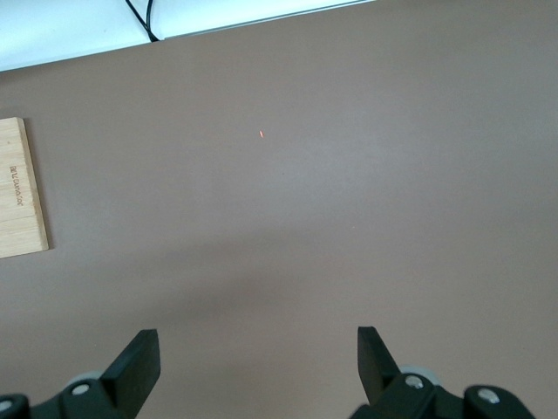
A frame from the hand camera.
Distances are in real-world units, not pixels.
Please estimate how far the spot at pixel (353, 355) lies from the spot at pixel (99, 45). 716 millimetres
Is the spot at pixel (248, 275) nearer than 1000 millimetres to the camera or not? yep
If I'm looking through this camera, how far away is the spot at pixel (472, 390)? 99 millimetres
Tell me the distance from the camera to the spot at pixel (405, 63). 586 millimetres
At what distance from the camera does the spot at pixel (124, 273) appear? 608 millimetres
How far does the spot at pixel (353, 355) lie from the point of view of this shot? 605 millimetres
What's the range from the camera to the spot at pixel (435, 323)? 600 millimetres
